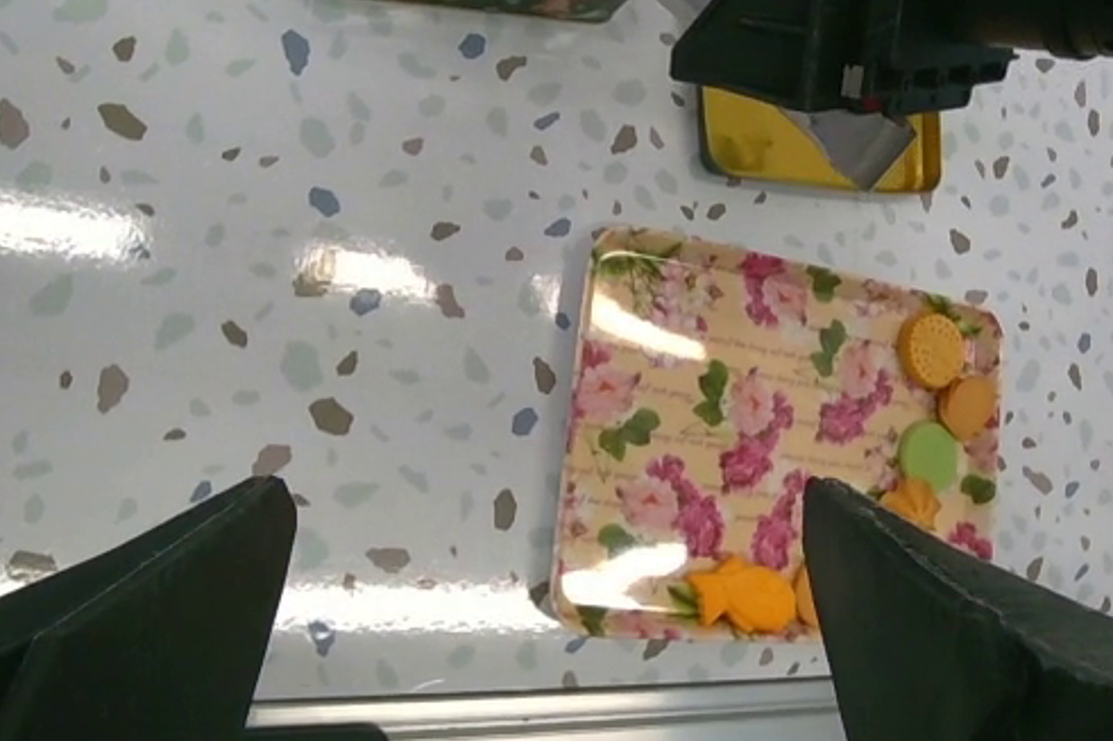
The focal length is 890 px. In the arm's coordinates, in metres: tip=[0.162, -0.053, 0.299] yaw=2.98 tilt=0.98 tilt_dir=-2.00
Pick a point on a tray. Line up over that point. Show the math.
Tray: pixel (737, 375)
Going straight down, the gripper lands at: (335, 446)
Offset right in the image ≈ 0.220 m
Offset up in the image ≈ 0.040 m
Image right, in the arm's axes = (cos(yaw), sin(yaw)) = (cos(2.98), sin(2.98)) = (-0.987, 0.161)
Image up, in the arm's axes = (-sin(yaw), cos(yaw)) = (-0.161, -0.987)
Move = offset right × image right + offset up × image up = 0.220 × (-0.987, 0.161) + 0.040 × (-0.161, -0.987) = (-0.224, -0.004) m
Target = tip + move = (0.162, -0.053) + (-0.224, -0.004) = (-0.062, -0.057) m
Length of the move = √((-0.224)² + (-0.004)²) = 0.224 m
Lined up before moving (within 0.02 m)? 0.224 ≥ 0.02, so no
